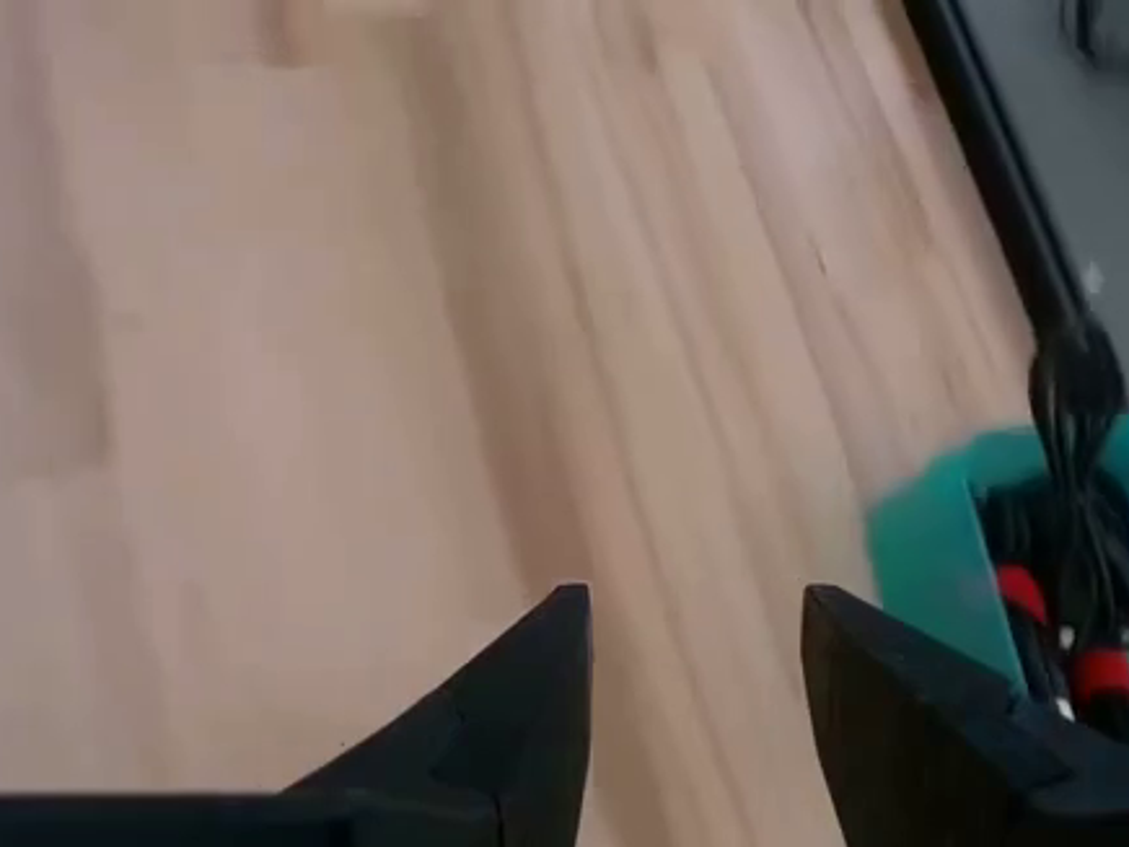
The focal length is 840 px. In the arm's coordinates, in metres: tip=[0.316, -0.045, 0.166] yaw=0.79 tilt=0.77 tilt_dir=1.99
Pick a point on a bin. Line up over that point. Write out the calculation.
Bin: at (943, 560)
Going straight down, the gripper lands at: (476, 709)
Offset right in the image ≈ 0.161 m
Offset up in the image ≈ 0.054 m
Image right, in the arm's axes = (cos(yaw), sin(yaw)) = (cos(0.79), sin(0.79)) = (0.704, 0.710)
Image up, in the arm's axes = (-sin(yaw), cos(yaw)) = (-0.710, 0.704)
Move = offset right × image right + offset up × image up = 0.161 × (0.704, 0.710) + 0.054 × (-0.710, 0.704) = (0.075, 0.152) m
Target = tip + move = (0.316, -0.045) + (0.075, 0.152) = (0.391, 0.107) m
Distance to move = √(0.075² + 0.152²) = 0.169 m
Lined up before the move (within 0.02 m)? 0.169 ≥ 0.02, so no
